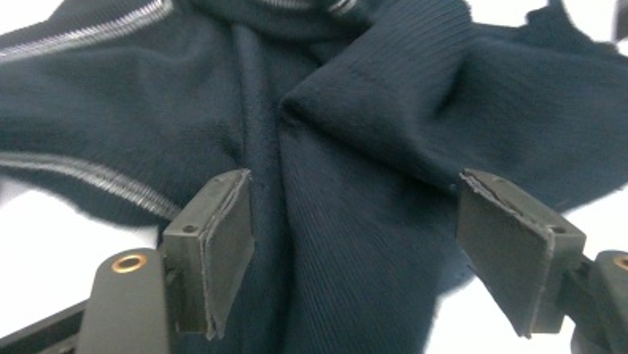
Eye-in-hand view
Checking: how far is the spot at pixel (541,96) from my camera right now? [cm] 14.3
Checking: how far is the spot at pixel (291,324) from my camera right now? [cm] 10.8
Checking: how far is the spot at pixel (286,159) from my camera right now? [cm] 14.8
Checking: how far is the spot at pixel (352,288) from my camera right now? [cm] 9.9
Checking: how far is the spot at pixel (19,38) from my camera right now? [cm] 18.0
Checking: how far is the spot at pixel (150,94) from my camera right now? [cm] 16.9
